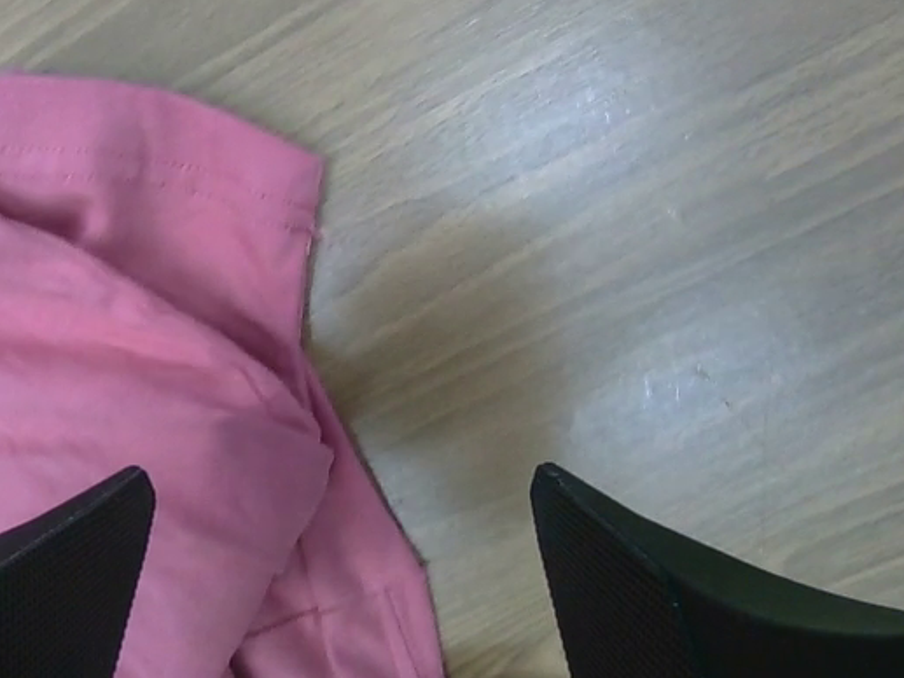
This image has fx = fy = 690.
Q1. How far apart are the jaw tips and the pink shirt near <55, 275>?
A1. 96 millimeters

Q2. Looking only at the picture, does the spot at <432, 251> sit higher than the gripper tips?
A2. yes

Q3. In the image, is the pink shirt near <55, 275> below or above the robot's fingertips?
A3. above

